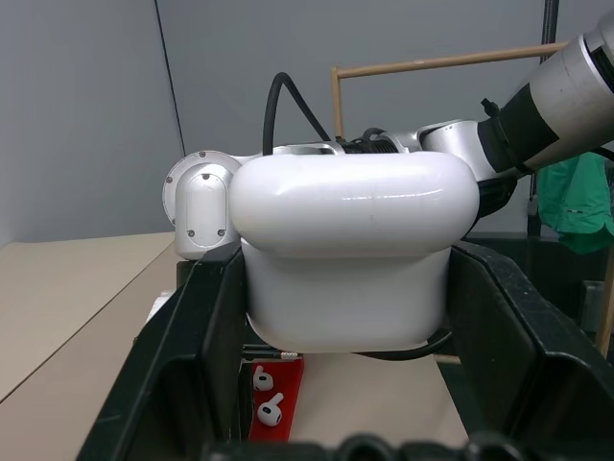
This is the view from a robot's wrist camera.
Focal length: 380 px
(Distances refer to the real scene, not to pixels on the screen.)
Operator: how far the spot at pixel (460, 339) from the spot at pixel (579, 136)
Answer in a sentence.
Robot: Between the spot at pixel (460, 339) and the spot at pixel (579, 136), the distance is 230 millimetres.
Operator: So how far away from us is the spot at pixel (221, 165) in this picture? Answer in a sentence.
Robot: The spot at pixel (221, 165) appears at a camera distance of 237 millimetres.
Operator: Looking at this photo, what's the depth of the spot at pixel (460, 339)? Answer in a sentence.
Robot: Judging by eye, the spot at pixel (460, 339) is 86 millimetres from the camera.
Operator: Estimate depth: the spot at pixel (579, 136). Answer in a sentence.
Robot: In this image, the depth of the spot at pixel (579, 136) is roughly 243 millimetres.
